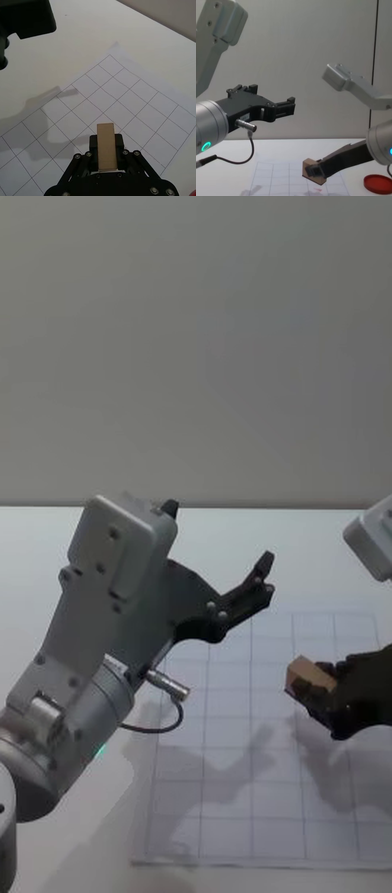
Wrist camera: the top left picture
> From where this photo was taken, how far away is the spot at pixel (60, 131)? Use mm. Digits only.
249
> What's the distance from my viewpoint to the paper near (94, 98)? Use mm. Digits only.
277
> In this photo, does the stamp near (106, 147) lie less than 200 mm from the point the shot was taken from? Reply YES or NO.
YES
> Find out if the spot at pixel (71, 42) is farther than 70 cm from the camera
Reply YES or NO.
NO
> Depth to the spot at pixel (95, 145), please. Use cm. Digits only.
16.4
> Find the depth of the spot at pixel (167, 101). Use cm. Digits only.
27.2
